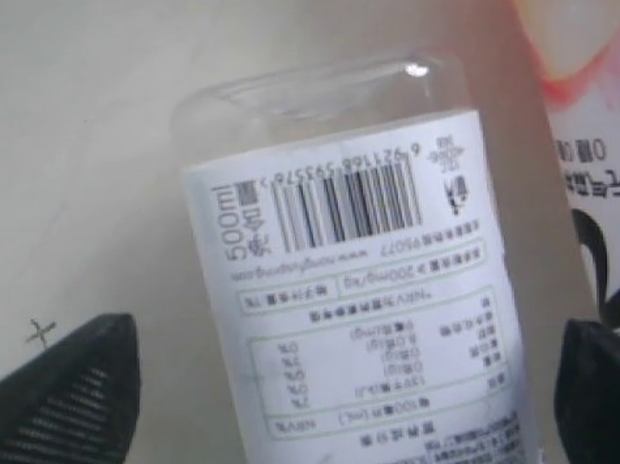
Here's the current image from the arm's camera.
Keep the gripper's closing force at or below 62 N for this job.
Prompt: The white-label bottle at pixel (379, 340) is how far from the camera in mm?
Response: Roughly 117 mm.

Prompt: camera to pixel (259, 282) distance pls
(Unit: mm)
Response: Roughly 118 mm.

Prompt: Not the pixel distance, the real one: how far is pixel (269, 336) from the white-label bottle at pixel (379, 340) in mm?
Response: Roughly 20 mm.

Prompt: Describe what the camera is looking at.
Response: A clear bottle with a printed label lies on a plain pale surface, with its label text appearing upside down. Part of another drink package with a pink and peach-coloured picture shows along the right edge. Dark, blurry gripper parts reach in from the lower sides.

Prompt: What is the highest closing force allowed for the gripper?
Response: 62 N

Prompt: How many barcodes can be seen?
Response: One

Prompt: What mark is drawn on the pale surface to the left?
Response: A small dark cross

